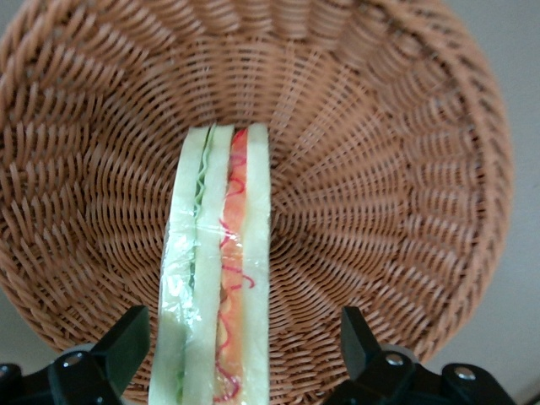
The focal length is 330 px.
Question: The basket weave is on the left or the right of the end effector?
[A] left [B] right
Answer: [B] right

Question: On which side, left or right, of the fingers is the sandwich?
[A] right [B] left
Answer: [B] left

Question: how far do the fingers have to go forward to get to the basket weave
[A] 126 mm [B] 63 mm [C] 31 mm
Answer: [B] 63 mm

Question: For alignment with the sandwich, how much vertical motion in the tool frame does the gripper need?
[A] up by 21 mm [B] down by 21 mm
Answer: [A] up by 21 mm

